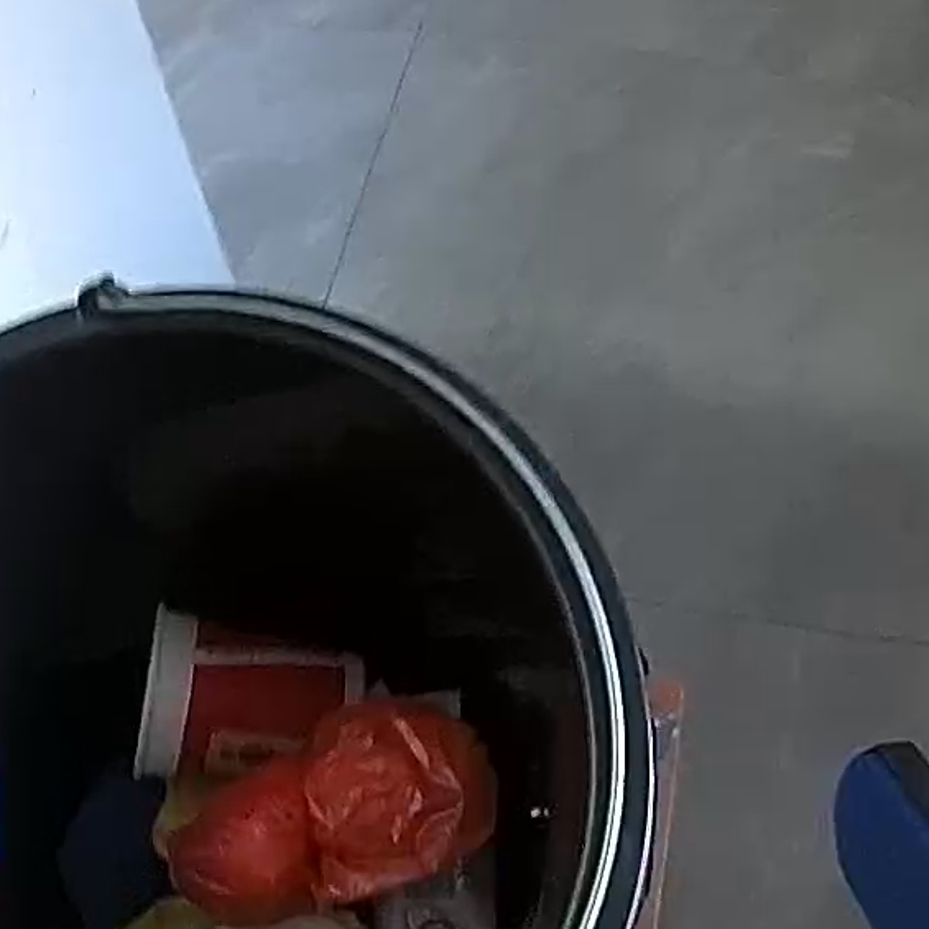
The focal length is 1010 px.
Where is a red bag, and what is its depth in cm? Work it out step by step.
Pixel: (397, 780)
Edge pixels: (310, 810), (494, 781)
Span in the image = √((494 - 310)² + (810 - 781)²) = 186 px
Real span ≈ 5.7 cm
Distance = focal length · real span / span in the image = 1010 · 5.7 / 186 = 31.0 cm
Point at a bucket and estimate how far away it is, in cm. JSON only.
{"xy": [258, 461], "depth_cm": 30.5}
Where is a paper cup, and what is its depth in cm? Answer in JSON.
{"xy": [232, 699], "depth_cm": 34.7}
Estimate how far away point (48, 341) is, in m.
0.258
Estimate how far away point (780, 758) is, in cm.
82.3
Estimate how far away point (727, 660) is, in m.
0.872
